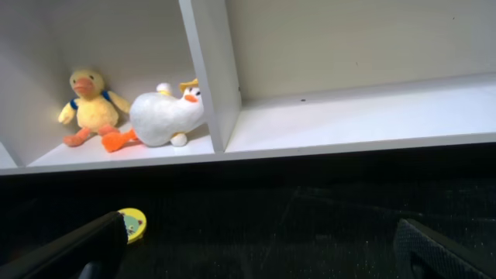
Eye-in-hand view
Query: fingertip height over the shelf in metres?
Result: 0.082
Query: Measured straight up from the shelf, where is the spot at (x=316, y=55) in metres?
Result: 0.067
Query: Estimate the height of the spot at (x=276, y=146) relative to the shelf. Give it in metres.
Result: 0.000
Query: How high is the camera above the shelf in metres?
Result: 0.154
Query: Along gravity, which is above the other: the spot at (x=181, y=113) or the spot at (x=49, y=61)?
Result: spot at (x=49, y=61)
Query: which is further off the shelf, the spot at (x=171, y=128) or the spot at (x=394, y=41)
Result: spot at (x=394, y=41)
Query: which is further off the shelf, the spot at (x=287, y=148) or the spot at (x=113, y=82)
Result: spot at (x=113, y=82)
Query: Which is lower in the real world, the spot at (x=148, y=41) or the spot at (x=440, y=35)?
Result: spot at (x=440, y=35)
